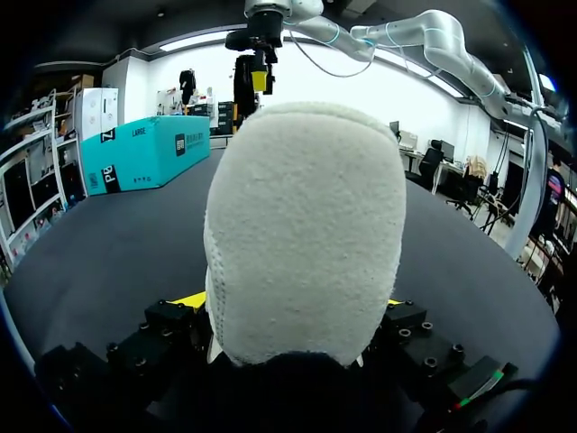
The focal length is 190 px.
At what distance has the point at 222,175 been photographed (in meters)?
0.050

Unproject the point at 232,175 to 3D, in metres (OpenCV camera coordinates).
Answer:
(-0.014, -0.012, 0.048)

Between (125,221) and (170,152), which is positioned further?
(170,152)

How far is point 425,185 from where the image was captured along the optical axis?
7.984 ft

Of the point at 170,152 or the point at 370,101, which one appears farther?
the point at 370,101

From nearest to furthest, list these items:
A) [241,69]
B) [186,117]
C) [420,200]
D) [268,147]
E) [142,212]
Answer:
[268,147] → [142,212] → [420,200] → [186,117] → [241,69]

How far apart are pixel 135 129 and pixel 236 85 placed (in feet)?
6.743

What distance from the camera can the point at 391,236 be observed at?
0.048 metres

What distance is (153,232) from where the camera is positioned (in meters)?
0.197

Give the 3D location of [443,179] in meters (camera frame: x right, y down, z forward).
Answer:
(3.588, -0.967, 3.193)

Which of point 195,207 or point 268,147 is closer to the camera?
point 268,147

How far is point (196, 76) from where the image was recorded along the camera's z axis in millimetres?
2247

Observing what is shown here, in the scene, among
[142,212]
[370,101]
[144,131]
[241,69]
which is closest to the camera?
[142,212]

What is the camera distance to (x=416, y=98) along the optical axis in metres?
2.527

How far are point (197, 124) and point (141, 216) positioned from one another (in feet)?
1.353

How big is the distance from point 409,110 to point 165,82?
15.166ft

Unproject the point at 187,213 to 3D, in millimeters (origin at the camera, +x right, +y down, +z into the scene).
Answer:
(-142, -11, 245)

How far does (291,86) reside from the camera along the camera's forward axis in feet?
8.220

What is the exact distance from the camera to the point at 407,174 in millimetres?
2451

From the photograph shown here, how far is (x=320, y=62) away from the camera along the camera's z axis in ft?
7.630

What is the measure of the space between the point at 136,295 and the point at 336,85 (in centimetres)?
348.7

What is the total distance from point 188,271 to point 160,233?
8.8 centimetres
